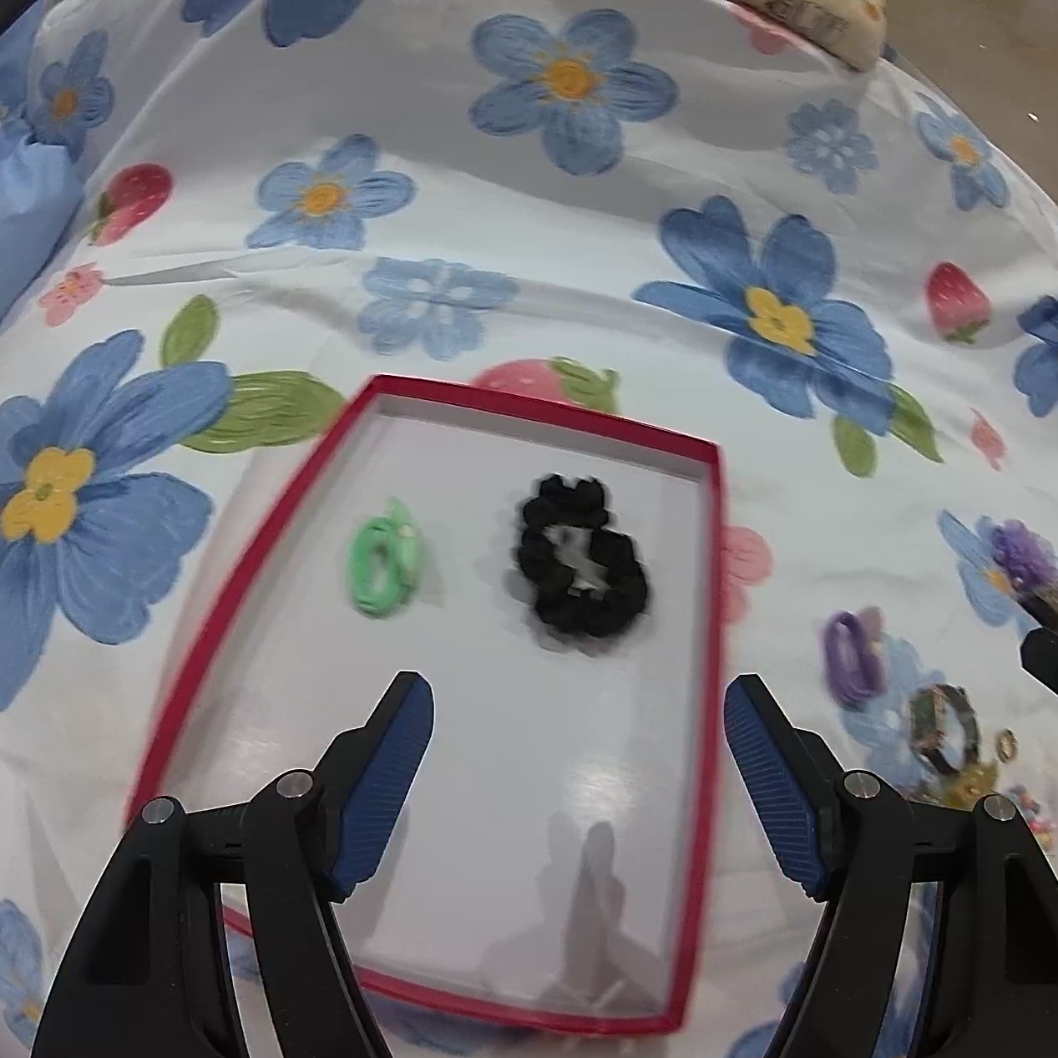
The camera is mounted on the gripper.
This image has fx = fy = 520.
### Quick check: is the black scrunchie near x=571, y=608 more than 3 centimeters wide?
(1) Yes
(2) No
(1) Yes

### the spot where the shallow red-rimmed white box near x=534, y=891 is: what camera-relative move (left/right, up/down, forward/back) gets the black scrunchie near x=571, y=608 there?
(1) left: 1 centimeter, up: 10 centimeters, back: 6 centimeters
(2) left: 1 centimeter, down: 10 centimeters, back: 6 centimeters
(2) left: 1 centimeter, down: 10 centimeters, back: 6 centimeters

